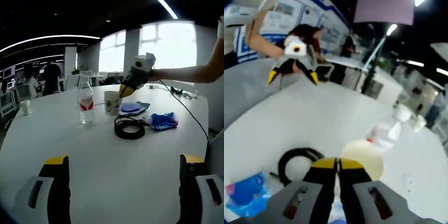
**I'd like to know how much farther pixel (400, 113) is than the cup near (366, 158) from where the camera is.**
2.7 cm

**I'd like to know how much farther the coil near (298, 163) is than the bottle near (387, 131) from where the camera is.**
3.1 cm

**I'd like to know how much farther pixel (420, 110) is than pixel (375, 118) from where the camera is.**
268.6 cm

**I'd like to know how much farther pixel (332, 28) is than pixel (261, 177) from where the camera is.**
251.8 cm

**I'd like to know how much farther pixel (356, 67) is than pixel (406, 171) from where the camera is.**
32.2 cm

**Roughly how far is the bottle near (387, 131) from the cup near (366, 158) in the actual scene?**
7.2 cm

